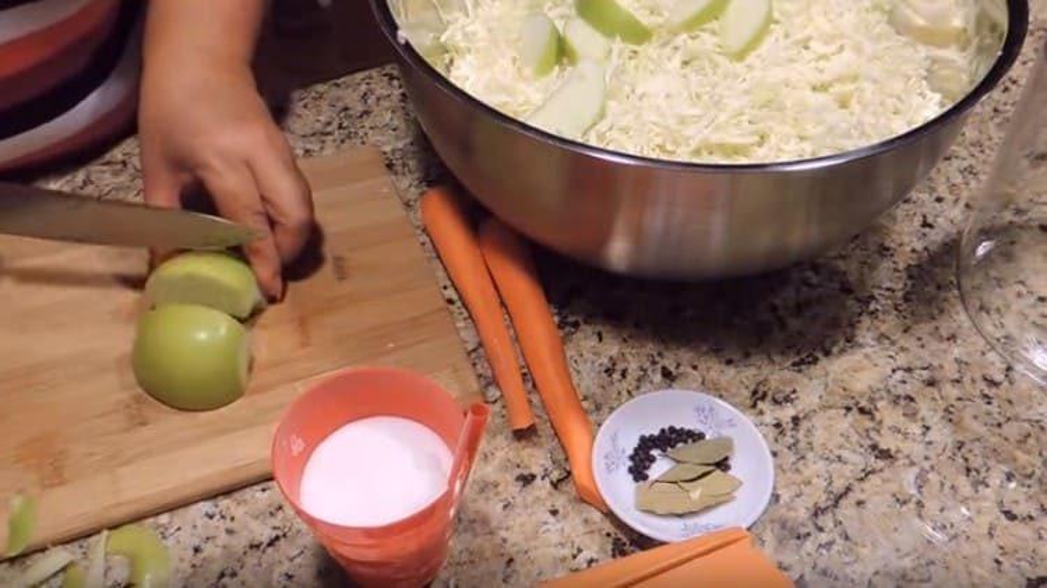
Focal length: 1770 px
> How much is the width of the green apple at 191,356? No need to be exact. Say it as you would aloud.
sixty-eight millimetres
> Quick check: width of the white ceramic bowl at 688,418? No need to be exact. Say it as you would aloud.
one hundred four millimetres
> Check whether the width of the carrot at 542,349 is under 48 millimetres.
yes
> is the apple slice in cabbage at 574,102 thinner than 70 millimetres across
yes
> Calculate the distance from the green apple at 191,356 to the white ceramic bowl at 688,418. No need to be exact. Say it as you would aloud.
two hundred eighty-six millimetres
